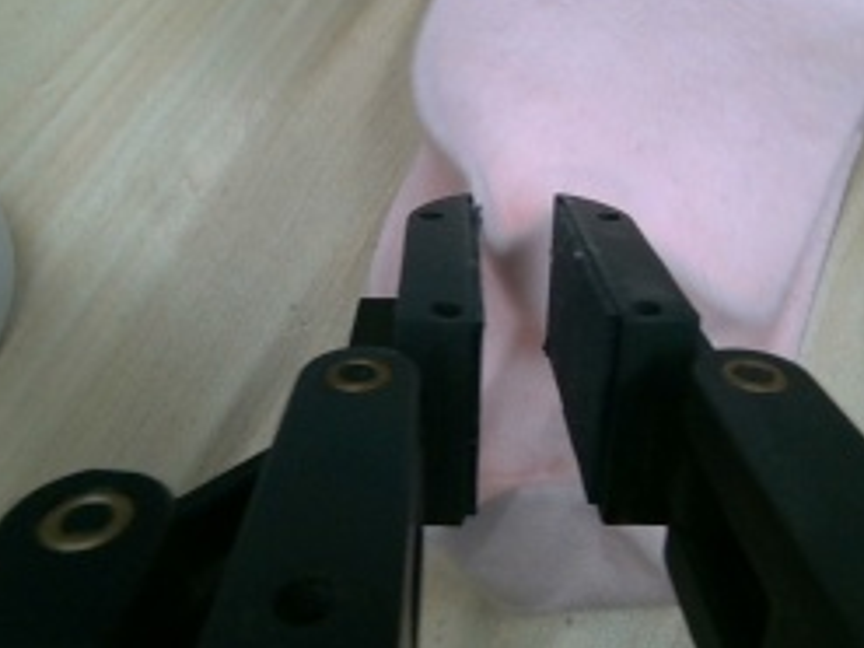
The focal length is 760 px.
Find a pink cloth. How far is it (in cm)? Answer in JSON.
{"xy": [690, 19], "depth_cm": 13.8}
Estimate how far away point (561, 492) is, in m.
0.107
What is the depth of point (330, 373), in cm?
7.1
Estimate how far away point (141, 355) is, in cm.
13.1
